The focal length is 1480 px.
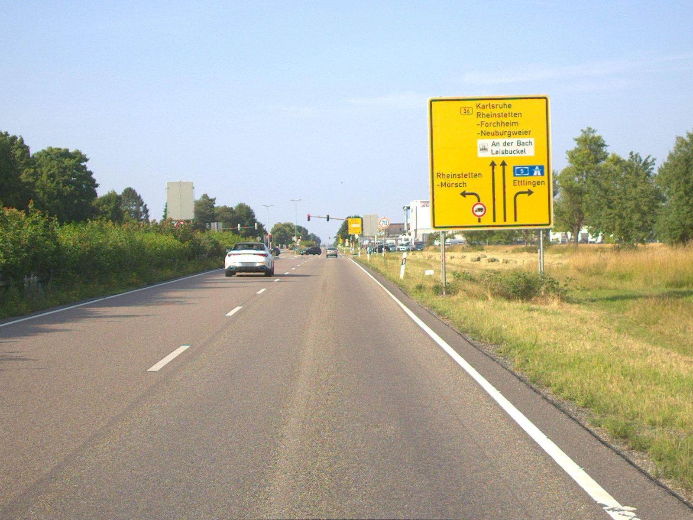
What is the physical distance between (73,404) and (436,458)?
4.32 metres

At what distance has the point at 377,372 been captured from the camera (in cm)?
1649

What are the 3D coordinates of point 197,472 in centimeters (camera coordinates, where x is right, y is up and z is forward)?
(-97, -138, 968)

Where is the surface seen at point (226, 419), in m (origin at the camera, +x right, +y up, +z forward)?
(-1.00, -1.32, 12.38)

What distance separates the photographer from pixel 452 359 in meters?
18.4

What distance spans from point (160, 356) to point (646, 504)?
10896mm

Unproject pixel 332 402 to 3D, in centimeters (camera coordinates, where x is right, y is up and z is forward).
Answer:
(-13, -130, 1367)

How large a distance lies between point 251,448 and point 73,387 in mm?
4544

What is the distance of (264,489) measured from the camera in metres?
8.90

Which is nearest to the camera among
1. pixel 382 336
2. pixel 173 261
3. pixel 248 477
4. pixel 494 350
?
pixel 248 477

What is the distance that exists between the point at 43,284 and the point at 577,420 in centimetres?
1970

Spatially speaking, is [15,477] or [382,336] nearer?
[15,477]

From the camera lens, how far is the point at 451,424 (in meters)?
12.2

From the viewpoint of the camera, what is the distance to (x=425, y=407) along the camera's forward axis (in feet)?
44.1

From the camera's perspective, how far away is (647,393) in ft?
47.8

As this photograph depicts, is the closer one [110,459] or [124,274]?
[110,459]

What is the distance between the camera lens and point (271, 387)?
14.9 meters

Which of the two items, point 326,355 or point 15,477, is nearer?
point 15,477

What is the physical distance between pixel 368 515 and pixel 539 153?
28979 millimetres

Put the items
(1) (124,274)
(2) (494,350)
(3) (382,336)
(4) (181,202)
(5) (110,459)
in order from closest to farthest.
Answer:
(5) (110,459) → (2) (494,350) → (3) (382,336) → (1) (124,274) → (4) (181,202)

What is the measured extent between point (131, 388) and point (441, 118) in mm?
22674

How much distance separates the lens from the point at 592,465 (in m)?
9.89

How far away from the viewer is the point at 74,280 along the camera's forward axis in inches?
1425
